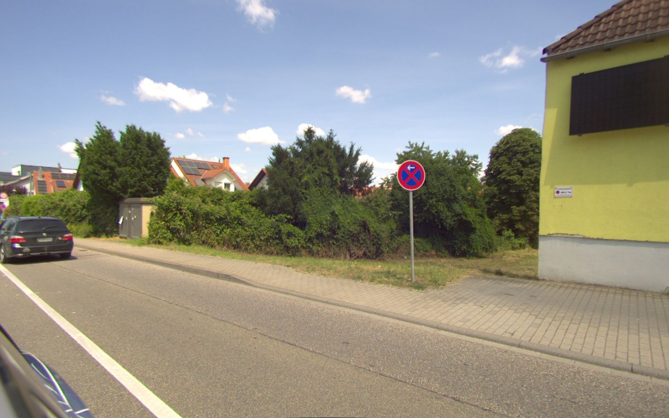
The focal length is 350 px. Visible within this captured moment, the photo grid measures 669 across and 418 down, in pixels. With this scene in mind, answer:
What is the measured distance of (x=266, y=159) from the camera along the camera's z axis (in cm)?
2425

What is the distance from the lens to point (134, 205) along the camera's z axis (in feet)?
60.4

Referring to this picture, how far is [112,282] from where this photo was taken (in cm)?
786

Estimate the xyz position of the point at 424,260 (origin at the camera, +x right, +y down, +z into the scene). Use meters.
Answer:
(6.80, 3.65, 24.80)

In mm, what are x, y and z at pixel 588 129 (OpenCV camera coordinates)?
(4782, -1410, 6421)

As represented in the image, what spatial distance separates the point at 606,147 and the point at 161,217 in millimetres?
15485

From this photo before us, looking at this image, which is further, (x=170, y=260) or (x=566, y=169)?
(x=170, y=260)

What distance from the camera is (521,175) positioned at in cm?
3662

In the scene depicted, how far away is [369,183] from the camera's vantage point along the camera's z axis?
25.8 meters

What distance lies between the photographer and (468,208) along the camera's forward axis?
2596 centimetres

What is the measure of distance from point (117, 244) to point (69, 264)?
636cm

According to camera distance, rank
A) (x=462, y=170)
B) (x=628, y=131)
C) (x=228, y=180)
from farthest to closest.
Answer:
1. (x=228, y=180)
2. (x=462, y=170)
3. (x=628, y=131)

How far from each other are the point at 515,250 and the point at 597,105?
30.7 m

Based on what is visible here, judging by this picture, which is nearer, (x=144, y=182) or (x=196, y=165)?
(x=144, y=182)

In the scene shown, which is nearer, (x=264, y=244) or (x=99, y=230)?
(x=264, y=244)

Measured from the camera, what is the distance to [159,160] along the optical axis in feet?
66.0

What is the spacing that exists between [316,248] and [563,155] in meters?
14.6

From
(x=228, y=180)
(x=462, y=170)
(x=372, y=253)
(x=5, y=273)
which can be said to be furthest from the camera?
(x=228, y=180)

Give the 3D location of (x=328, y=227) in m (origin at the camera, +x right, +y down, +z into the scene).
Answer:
(-0.04, 1.10, 20.23)

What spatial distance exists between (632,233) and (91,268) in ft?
42.0

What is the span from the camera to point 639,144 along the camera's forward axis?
6.03m

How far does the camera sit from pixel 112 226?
65.8ft

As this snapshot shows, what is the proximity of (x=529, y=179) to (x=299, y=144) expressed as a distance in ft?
80.2
